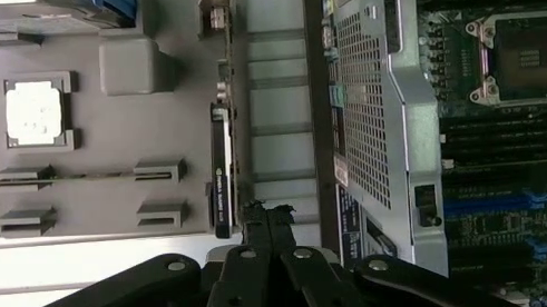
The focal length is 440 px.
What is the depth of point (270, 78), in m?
0.372
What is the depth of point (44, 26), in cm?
29.8
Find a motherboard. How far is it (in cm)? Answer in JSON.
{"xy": [508, 43], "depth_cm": 35.2}
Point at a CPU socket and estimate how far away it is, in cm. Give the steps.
Location: (530, 51)
Endpoints: (524, 14), (529, 104)
Apparent size = √((529 - 524)² + (104 - 14)²) = 90 px
Actual size ≈ 7.3 cm
Distance from the camera = focal length · actual size / apparent size = 440 · 7.3 / 90 = 35.7 cm
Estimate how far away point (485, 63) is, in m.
0.350
